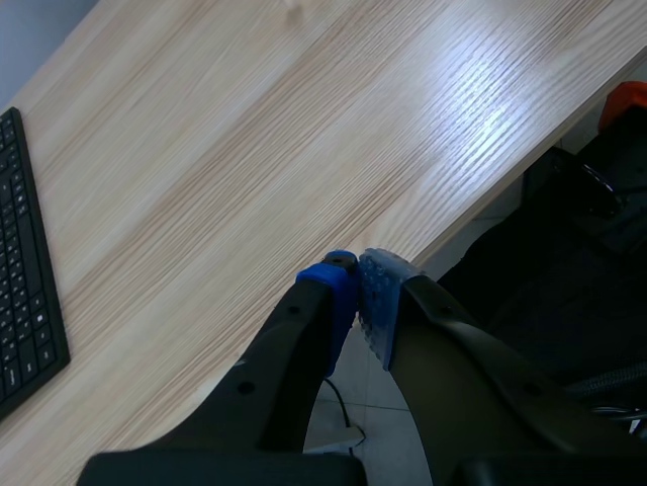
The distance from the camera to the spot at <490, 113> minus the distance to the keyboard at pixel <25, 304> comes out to -132 millimeters.
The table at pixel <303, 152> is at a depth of 300 millimeters.
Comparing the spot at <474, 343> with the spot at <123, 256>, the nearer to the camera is the spot at <474, 343>.
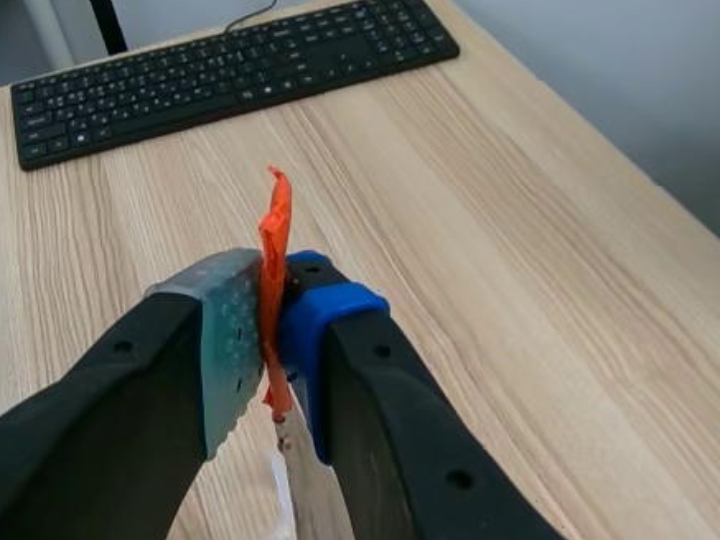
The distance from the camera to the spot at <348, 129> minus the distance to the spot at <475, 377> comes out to 158 millimeters.
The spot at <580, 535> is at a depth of 354 millimeters.
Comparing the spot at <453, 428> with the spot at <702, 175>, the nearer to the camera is the spot at <453, 428>.
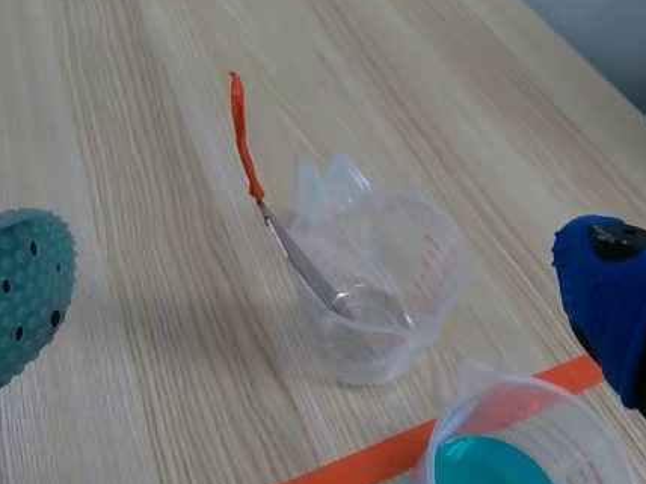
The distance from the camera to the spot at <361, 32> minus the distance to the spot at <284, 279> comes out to 182 millimeters.
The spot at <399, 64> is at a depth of 555 millimeters.
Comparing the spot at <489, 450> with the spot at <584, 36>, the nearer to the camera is the spot at <489, 450>.
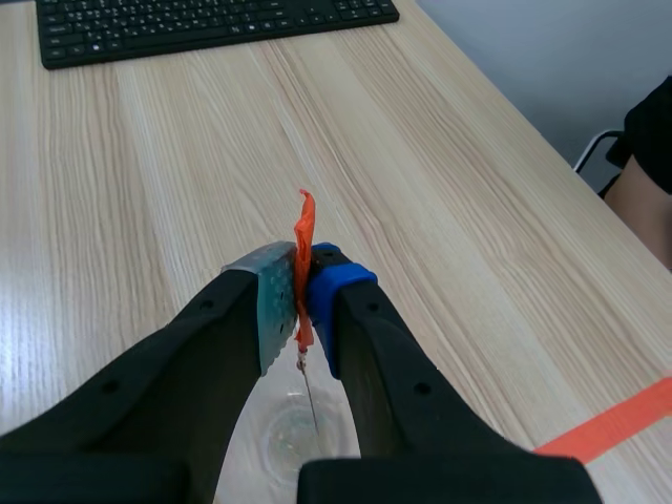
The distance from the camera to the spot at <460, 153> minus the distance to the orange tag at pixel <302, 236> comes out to 301 millimeters.
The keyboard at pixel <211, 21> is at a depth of 484 millimeters.
